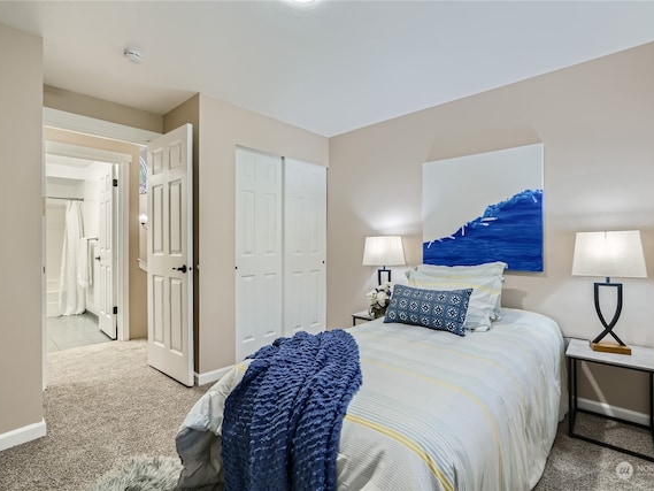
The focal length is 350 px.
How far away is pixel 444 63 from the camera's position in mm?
2434

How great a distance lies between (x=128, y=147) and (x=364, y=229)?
120 inches

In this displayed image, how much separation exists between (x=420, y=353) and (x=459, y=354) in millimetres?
182

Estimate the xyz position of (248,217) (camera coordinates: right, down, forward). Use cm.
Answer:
(-75, -27, 337)

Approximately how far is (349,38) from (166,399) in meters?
2.84

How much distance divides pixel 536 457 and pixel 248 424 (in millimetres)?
1368

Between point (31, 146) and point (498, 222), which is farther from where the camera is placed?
point (498, 222)

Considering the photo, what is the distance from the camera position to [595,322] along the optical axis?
7.63 ft

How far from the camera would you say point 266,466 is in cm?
117

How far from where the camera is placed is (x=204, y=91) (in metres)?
2.91

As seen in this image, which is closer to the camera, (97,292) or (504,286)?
(504,286)

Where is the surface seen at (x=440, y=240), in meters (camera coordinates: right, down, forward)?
(1.02, -0.04, 3.09)

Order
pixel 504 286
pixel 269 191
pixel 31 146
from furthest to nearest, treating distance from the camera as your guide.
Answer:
pixel 269 191 → pixel 504 286 → pixel 31 146

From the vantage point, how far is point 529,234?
2.60 m

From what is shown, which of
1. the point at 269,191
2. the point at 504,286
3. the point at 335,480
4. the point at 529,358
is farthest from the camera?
the point at 269,191

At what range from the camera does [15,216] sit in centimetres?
207

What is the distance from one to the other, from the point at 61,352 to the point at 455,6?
15.5 feet

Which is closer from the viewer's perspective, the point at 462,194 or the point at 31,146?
the point at 31,146

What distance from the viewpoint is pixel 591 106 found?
7.76 feet

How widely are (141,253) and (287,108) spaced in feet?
8.66

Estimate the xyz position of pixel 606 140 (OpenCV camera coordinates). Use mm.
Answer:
(1879, -703, 2302)

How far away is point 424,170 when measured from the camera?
3.21 metres

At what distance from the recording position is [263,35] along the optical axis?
2123mm
